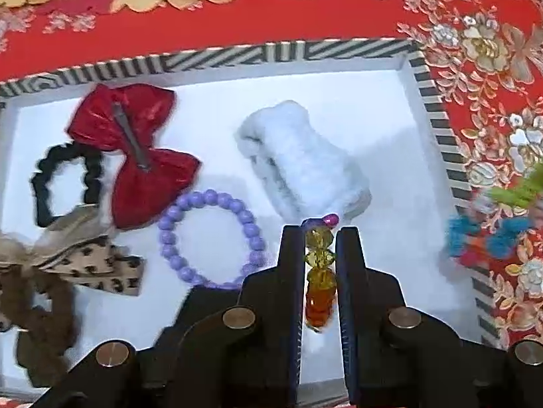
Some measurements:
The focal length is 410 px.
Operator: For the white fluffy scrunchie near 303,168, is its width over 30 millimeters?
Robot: Yep.
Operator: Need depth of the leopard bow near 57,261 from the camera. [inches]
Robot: 8.0 inches.
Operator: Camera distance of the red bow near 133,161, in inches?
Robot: 9.8 inches.
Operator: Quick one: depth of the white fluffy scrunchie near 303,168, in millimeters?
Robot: 231 millimeters.
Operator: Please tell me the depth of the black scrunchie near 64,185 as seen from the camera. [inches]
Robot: 10.0 inches.
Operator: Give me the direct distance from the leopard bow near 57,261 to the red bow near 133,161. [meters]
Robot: 0.083 meters.
